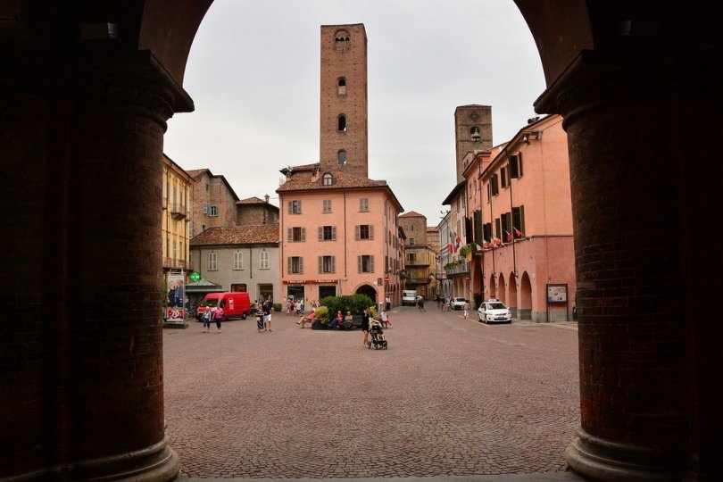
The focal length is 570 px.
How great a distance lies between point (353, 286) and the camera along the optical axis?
49.9m

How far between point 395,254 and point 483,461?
56.8 metres

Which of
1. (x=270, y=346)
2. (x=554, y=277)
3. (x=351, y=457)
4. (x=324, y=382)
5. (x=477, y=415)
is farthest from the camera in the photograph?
(x=554, y=277)

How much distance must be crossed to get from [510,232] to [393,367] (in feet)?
74.5

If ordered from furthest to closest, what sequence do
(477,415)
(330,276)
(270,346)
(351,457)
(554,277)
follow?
1. (330,276)
2. (554,277)
3. (270,346)
4. (477,415)
5. (351,457)

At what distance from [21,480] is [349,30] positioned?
66.4 meters

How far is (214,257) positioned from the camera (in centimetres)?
5484

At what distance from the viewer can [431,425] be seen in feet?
27.3

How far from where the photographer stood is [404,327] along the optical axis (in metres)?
32.5

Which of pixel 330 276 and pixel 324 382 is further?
pixel 330 276

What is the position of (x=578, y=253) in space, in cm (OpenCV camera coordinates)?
(228, 13, 603)

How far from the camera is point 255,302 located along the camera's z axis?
52562 millimetres

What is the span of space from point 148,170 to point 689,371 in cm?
557

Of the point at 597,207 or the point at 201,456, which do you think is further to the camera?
the point at 201,456

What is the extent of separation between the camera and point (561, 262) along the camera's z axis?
31516mm

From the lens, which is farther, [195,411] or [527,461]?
[195,411]

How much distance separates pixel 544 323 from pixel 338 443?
25.8 metres

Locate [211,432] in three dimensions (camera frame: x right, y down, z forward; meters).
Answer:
(-2.10, 2.68, 8.04)

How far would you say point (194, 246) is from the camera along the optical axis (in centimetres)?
5484

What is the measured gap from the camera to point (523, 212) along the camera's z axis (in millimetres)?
33156

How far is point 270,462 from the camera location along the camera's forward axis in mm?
6484

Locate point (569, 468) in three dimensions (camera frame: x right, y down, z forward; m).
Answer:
(2.13, 2.33, 5.89)

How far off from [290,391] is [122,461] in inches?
246
